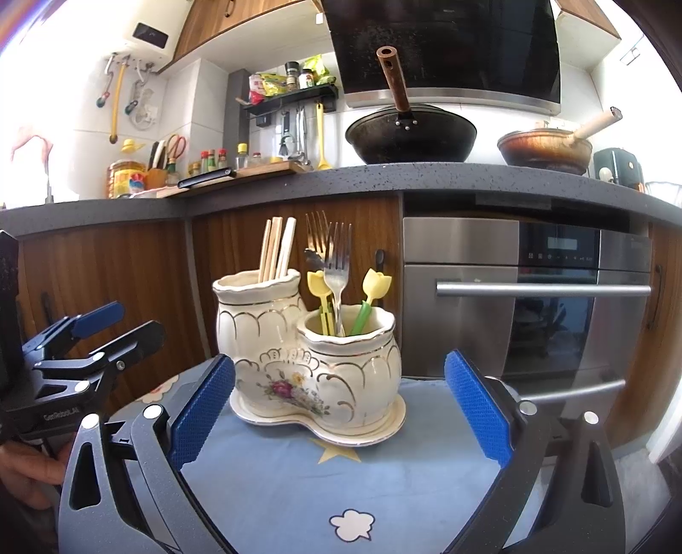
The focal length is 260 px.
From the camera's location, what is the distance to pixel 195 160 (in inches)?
33.58

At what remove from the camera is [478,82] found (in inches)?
25.79

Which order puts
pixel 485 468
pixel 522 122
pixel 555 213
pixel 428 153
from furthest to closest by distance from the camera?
1. pixel 522 122
2. pixel 428 153
3. pixel 555 213
4. pixel 485 468

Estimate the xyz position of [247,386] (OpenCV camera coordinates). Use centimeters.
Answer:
(-8.4, 9.3, 21.1)

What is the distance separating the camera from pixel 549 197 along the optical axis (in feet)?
1.03

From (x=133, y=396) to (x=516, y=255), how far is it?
76.1 centimetres

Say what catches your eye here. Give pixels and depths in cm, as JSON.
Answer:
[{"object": "black wok", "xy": [411, 134], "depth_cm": 50.2}, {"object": "metal forks", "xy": [337, 273], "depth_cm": 24.0}, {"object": "oven", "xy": [529, 294], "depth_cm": 32.8}, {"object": "blue cloth", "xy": [299, 482], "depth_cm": 16.6}, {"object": "white ceramic utensil holder", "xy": [316, 367], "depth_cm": 18.8}]

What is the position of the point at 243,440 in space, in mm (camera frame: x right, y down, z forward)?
(-95, 154, 209)

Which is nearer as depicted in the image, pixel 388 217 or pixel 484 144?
pixel 388 217

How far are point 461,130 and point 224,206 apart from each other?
1.817ft

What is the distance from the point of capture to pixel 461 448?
0.18 meters

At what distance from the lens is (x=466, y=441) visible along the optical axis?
0.19 meters

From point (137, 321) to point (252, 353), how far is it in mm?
391

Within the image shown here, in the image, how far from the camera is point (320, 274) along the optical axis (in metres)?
0.24

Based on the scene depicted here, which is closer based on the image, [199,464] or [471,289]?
[199,464]

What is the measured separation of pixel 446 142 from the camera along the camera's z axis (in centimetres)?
51.6

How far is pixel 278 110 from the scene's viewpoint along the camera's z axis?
3.036 ft

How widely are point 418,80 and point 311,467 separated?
3.567 ft
